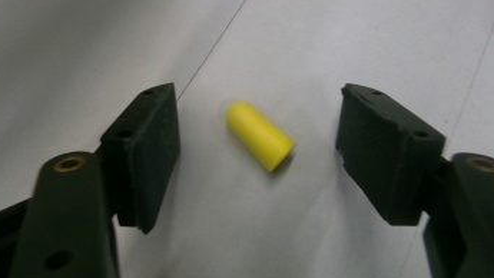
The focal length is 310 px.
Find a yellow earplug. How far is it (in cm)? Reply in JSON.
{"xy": [269, 145], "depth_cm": 9.6}
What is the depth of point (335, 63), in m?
0.12
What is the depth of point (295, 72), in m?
0.12
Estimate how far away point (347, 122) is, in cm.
9.1
